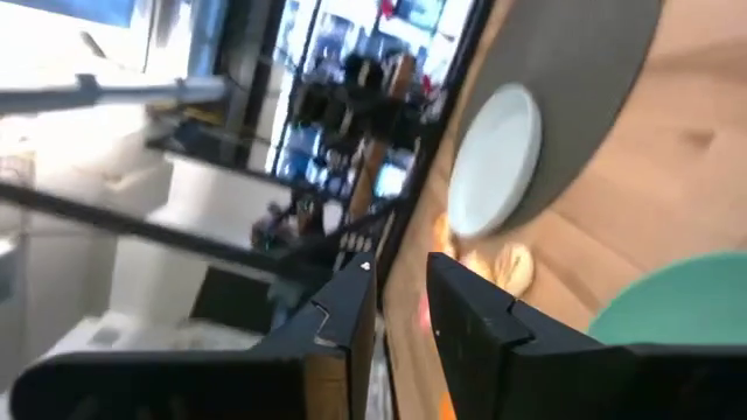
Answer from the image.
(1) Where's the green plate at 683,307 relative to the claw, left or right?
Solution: It's right for the green plate at 683,307.
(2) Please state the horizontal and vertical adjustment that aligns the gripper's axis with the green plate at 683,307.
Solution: It's 15.2 cm to the right and 6.1 cm down in the gripper's frame.
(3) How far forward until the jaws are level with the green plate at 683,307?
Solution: Roughly 7.0 cm ahead of the tips.
